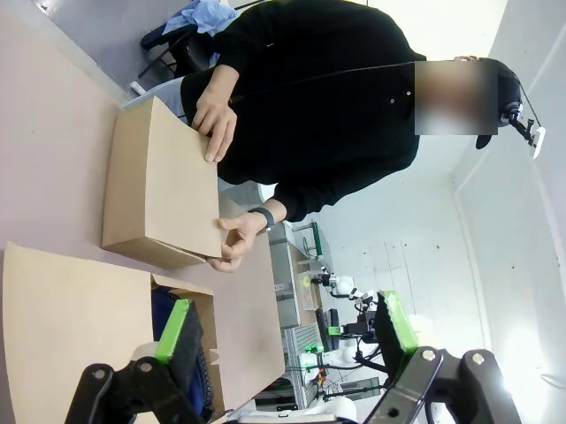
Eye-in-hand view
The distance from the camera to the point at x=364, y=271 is 3411 mm.
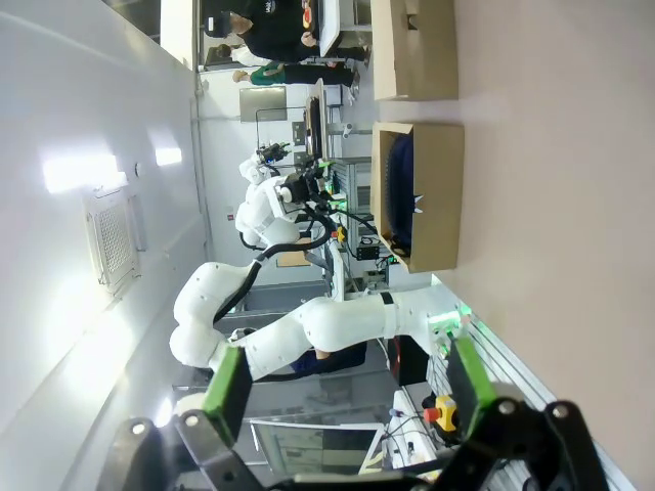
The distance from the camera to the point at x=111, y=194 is 2645 mm.
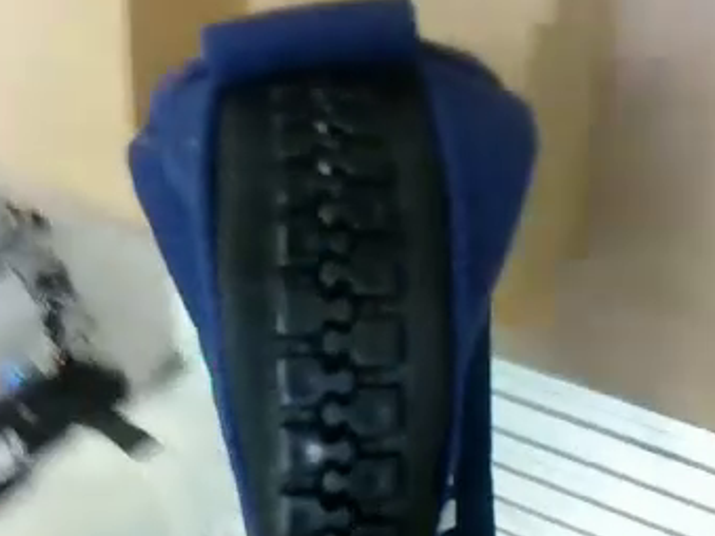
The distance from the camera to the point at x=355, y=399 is 79 mm.
